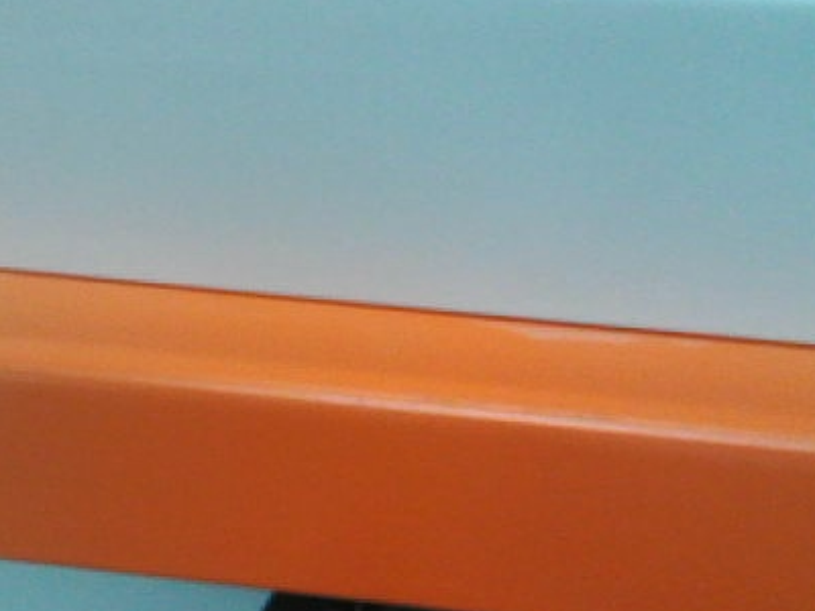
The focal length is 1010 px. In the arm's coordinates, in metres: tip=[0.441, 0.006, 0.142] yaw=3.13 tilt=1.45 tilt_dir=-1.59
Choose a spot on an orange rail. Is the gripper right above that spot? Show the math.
Orange rail: at (355, 465)
Going straight down, the gripper lands at: (357, 596)
Gap right in the picture ≈ -0.003 m
Gap up in the picture ≈ -0.007 m (measured parallel to the ground, though from here the point appears above the landing spot)
Picture right, in the arm's axes = (cos(yaw), sin(yaw)) = (cos(3.13), sin(3.13)) = (-1.000, 0.012)
Picture up, in the arm's axes = (-sin(yaw), cos(yaw)) = (-0.012, -1.000)
Move = gap right · picture right + gap up · picture up = -0.003 · (-1.000, 0.012) + (-0.007) · (-0.012, -1.000) = (0.003, 0.007) m
New position = tip + move = (0.441, 0.006) + (0.003, 0.007) = (0.444, 0.013) m
Length of the move = √(0.003² + 0.007²) = 0.008 m
Lined up (within 0.02 m)? 0.008 < 0.02, so yes
